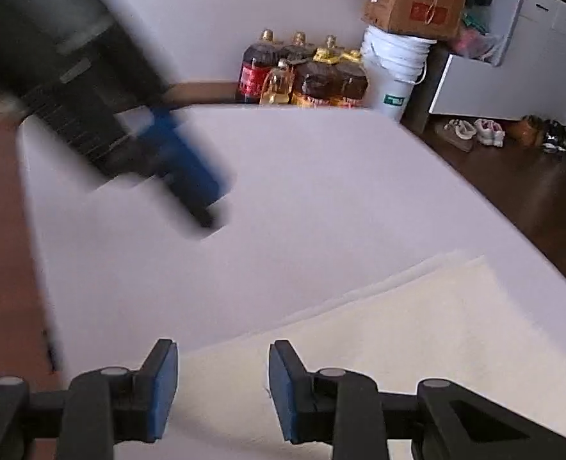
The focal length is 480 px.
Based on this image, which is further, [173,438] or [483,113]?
[483,113]

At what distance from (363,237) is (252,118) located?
0.588 feet

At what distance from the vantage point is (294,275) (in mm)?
303

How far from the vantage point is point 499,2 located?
1.937 meters

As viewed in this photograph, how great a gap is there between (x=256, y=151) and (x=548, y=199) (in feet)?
6.970

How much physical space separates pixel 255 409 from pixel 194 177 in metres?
0.116

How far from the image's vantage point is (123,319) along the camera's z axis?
243 millimetres

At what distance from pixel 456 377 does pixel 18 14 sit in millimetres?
294

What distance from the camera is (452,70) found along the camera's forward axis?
77.83 inches

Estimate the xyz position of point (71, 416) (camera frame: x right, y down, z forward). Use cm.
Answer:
(-3.4, 3.1, 6.8)

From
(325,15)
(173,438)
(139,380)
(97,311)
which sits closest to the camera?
(139,380)

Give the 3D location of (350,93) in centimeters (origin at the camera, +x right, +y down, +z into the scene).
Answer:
(27.6, -53.9, 182.8)

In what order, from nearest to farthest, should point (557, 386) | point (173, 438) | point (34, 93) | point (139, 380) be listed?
point (139, 380), point (34, 93), point (173, 438), point (557, 386)

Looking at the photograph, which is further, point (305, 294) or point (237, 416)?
point (305, 294)

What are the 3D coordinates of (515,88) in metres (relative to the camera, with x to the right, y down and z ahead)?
(1.271, -0.755, 2.279)

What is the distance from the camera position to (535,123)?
250.1 cm

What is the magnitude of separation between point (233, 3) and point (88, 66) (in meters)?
1.700

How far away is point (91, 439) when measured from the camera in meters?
0.063

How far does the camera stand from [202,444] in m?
0.199

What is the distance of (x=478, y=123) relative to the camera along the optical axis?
2.269 metres

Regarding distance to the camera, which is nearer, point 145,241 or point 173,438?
point 173,438

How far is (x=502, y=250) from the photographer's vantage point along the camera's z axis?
393 millimetres

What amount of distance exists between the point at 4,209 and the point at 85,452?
4.292 ft
